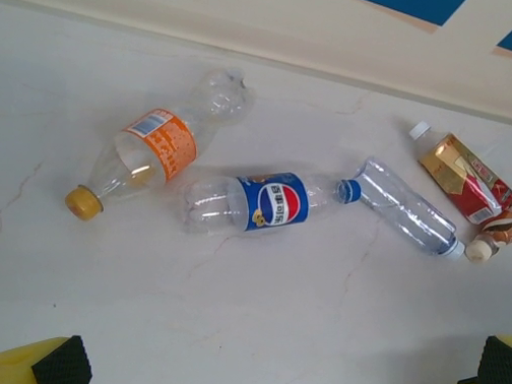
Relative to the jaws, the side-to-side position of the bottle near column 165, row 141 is 4 inches left.
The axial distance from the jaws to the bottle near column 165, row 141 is 13 inches.
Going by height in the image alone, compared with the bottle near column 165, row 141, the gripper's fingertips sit lower.
